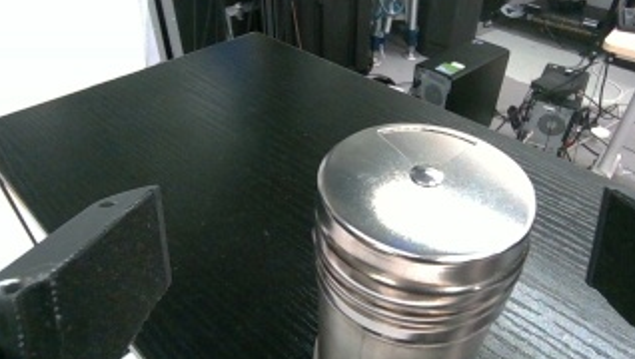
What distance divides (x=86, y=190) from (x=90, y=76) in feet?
5.437

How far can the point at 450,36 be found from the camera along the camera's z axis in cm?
221.9

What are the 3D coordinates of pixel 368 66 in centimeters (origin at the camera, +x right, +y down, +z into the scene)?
(26.5, -58.2, 221.9)

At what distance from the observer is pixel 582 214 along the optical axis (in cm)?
18.7

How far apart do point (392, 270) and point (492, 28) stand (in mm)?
3034

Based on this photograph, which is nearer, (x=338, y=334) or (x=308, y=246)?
(x=338, y=334)

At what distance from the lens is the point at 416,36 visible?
234.1cm

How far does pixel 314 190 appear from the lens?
19.9 centimetres

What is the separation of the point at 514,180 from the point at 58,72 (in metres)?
1.799

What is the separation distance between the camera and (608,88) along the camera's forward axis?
2.040m

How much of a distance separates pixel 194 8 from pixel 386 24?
3.138ft

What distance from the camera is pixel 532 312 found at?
14.9 centimetres

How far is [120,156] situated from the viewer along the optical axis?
0.218 m

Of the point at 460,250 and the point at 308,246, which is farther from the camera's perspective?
the point at 308,246

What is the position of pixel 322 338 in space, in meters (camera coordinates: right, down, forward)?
(0.001, 0.038, 0.103)

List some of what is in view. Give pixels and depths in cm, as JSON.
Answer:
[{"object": "steel tin", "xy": [418, 266], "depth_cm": 6.7}]

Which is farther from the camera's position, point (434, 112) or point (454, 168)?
point (434, 112)

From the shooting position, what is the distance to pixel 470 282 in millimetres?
69
